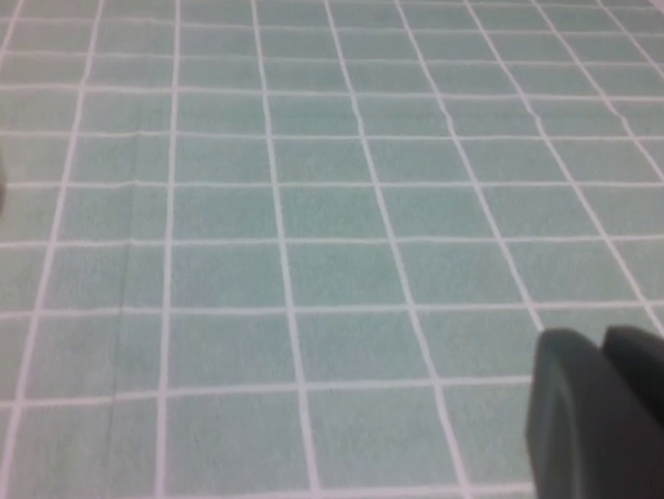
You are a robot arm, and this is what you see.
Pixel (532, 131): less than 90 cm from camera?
Yep.

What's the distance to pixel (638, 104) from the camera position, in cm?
45.6 cm.

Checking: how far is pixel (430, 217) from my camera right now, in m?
0.366 m.

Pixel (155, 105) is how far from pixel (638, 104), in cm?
27.1 cm.

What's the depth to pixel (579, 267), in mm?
350 mm.

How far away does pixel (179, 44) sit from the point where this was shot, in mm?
460 mm.

